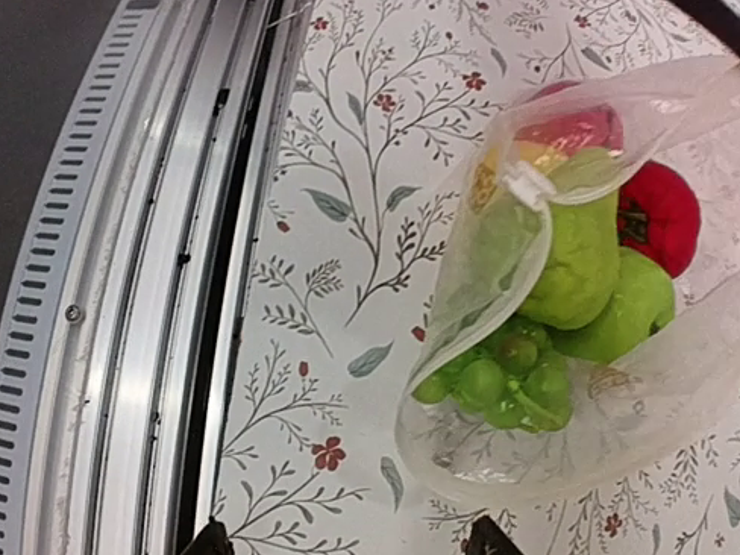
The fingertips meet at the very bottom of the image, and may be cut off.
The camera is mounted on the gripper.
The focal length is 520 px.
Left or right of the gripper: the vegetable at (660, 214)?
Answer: Right
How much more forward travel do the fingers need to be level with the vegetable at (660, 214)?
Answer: 0.174 m
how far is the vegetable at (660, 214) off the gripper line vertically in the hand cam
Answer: Up: 0.015 m
